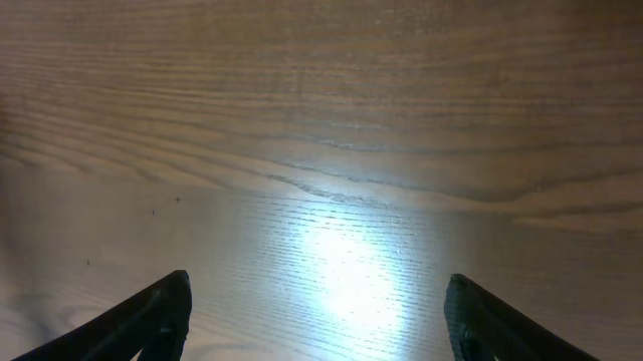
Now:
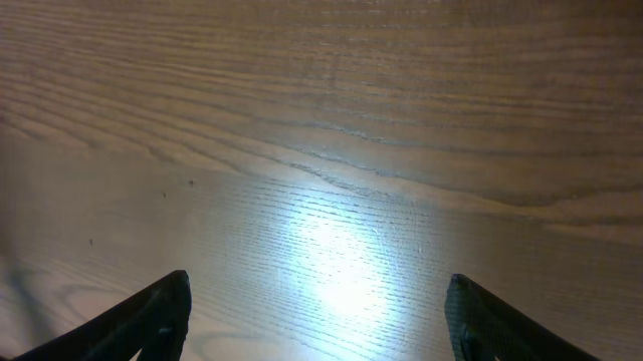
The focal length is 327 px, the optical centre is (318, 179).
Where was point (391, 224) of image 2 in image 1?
[368, 227]
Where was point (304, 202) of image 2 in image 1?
[284, 211]
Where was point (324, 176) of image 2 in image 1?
[300, 185]
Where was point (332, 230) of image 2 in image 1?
[312, 236]
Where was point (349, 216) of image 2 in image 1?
[327, 222]
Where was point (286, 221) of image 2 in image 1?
[269, 230]
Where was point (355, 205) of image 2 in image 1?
[332, 211]
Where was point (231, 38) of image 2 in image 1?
[203, 60]
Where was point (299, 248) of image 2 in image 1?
[284, 256]
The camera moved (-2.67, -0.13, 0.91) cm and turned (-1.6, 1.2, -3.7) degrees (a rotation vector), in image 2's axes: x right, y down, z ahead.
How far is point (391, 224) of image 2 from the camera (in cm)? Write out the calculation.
Match in image 1: (368, 227)
Lens distortion: small
Corrected for the turn = (368, 227) rotated by (1.6, -1.2, 3.7) degrees = (358, 220)
Shift in x = 358 - 391 = -33 px
Pixels from centre = 358 - 318 = 40 px
Depth = (focal length * move right - pixels from centre * move ahead) / shift = (327 * (-2.67) - 40 * 0.91) / (-33) = (-873.09 - 36.4) / (-33) = -909.49 / (-33) = 27.6 cm
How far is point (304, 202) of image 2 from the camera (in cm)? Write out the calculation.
Match in image 1: (284, 211)
Lens distortion: small
Corrected for the turn = (284, 211) rotated by (1.6, -1.2, 3.7) degrees = (275, 199)
Shift in x = 275 - 304 = -29 px
Pixels from centre = 275 - 318 = -43 px
Depth = (focal length * move right - pixels from centre * move ahead) / shift = (327 * (-2.67) - (-43) * 0.91) / (-29) = (-873.09 - (-39.13)) / (-29) = -833.96 / (-29) = 28.8 cm
